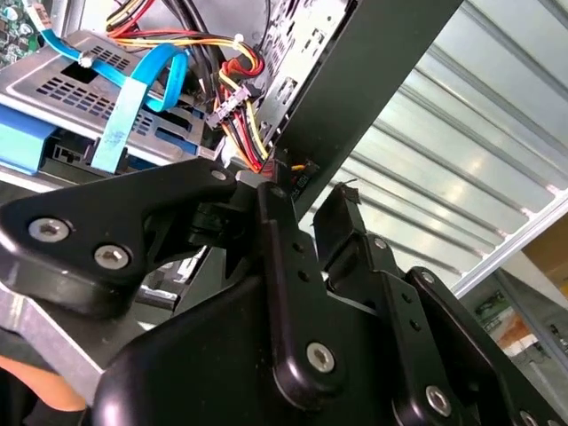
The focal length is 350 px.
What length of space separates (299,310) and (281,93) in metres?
0.111

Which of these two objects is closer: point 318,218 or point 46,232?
point 46,232

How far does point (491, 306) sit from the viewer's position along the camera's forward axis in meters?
2.179

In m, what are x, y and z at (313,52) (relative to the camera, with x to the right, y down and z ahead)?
(0.013, -0.066, 0.146)

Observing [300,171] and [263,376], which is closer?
[263,376]

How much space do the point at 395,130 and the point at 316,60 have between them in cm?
24.1

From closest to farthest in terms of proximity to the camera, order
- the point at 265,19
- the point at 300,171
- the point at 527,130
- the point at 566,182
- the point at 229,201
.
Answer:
the point at 229,201
the point at 300,171
the point at 265,19
the point at 527,130
the point at 566,182

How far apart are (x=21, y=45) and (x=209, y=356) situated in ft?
1.035

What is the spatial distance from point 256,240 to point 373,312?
0.037m

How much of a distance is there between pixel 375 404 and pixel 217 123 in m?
0.126

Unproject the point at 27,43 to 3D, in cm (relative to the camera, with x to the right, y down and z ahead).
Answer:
(-19.5, -12.8, 26.6)

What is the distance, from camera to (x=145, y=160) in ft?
0.638

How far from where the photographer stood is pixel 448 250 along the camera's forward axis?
0.489 m

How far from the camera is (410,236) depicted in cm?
46.3

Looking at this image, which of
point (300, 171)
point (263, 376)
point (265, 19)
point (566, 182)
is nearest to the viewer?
point (263, 376)

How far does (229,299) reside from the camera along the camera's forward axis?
0.075m

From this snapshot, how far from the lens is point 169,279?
0.220 m

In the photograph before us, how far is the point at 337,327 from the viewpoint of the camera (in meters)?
0.074

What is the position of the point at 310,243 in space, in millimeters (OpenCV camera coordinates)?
(7, 9, 96)

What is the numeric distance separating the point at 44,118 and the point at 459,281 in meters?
0.554

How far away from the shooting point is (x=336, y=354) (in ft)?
0.221

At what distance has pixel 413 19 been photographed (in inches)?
5.44

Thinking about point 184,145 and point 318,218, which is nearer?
point 318,218
